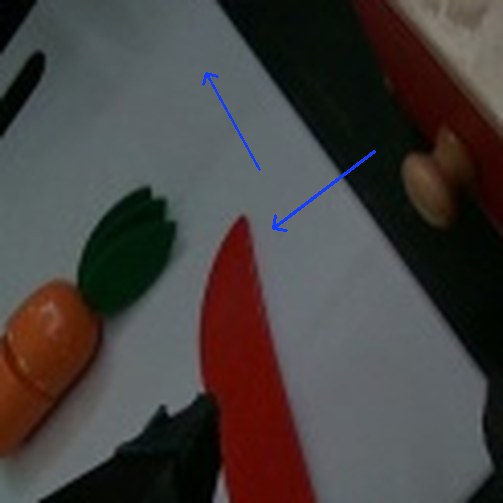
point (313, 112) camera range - 31.6 cm
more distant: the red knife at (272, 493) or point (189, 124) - point (189, 124)
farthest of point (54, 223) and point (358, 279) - point (54, 223)
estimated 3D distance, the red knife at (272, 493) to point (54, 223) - 18.7 cm
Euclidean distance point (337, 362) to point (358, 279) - 2.9 cm
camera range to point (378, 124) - 29.6 cm
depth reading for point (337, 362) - 27.3 cm
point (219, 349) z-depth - 30.2 cm
